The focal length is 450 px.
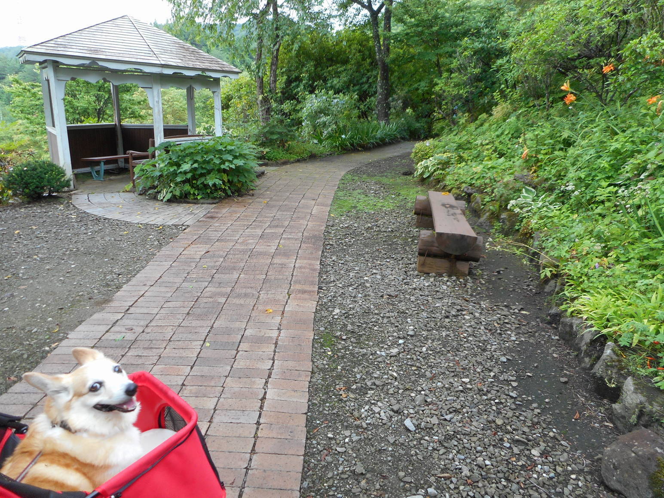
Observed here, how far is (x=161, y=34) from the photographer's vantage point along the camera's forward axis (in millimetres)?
11086

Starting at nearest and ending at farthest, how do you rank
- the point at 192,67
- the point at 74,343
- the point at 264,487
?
the point at 264,487 < the point at 74,343 < the point at 192,67

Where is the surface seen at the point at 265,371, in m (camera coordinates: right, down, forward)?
(-0.49, 0.89, 3.31)

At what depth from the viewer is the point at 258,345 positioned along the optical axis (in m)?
3.65

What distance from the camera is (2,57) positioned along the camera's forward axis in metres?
40.0

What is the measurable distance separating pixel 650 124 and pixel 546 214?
1704mm

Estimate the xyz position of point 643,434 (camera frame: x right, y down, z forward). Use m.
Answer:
(1.67, 0.99, 2.43)

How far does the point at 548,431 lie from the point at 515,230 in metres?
3.79

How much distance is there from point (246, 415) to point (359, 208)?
566 centimetres

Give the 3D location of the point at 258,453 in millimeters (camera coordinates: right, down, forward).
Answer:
(-413, 1152, 2537)

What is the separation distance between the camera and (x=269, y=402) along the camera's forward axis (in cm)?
297

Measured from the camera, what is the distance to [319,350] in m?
3.62

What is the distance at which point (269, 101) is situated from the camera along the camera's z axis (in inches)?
606

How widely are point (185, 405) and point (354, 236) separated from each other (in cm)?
492

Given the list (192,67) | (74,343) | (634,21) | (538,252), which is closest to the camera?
(74,343)

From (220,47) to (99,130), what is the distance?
5.96 m

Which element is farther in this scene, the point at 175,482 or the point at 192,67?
the point at 192,67

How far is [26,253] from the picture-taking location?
5.71 meters

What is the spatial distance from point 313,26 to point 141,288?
12.8 m

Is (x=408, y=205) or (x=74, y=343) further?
(x=408, y=205)

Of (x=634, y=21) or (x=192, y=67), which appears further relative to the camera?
(x=192, y=67)

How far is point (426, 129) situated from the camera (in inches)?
793

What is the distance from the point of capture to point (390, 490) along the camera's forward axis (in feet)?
7.78
